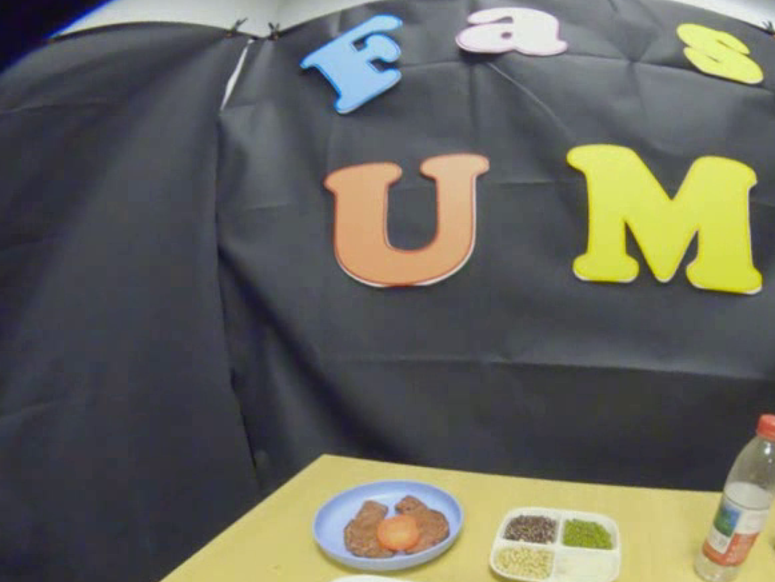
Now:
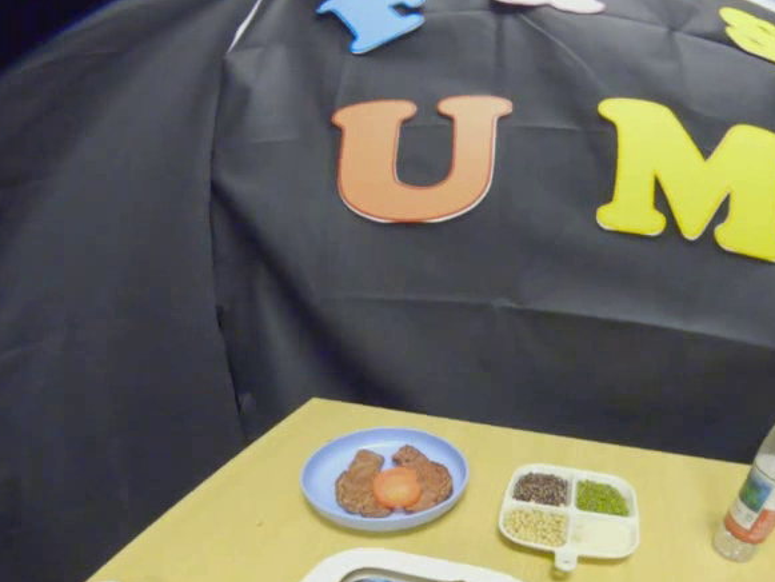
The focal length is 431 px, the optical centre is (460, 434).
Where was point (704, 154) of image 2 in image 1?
[670, 193]
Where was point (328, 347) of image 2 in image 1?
[335, 407]
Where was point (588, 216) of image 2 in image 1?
[566, 269]
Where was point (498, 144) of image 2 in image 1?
[478, 204]
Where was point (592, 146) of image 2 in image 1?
[565, 197]
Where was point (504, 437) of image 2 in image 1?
[497, 484]
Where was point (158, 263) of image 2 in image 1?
[172, 327]
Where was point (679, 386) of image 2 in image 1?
[664, 424]
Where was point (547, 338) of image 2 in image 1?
[535, 388]
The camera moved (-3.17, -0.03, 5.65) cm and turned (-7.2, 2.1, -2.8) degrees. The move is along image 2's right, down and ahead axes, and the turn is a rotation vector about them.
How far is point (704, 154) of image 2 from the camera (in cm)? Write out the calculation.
Same point in image 1: (670, 193)
Lens distortion: too large to triangulate
Depth ≈ 48.0 cm
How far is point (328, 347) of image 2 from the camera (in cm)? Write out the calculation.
Same point in image 1: (335, 407)
Lens distortion: too large to triangulate
Depth ≈ 78.5 cm
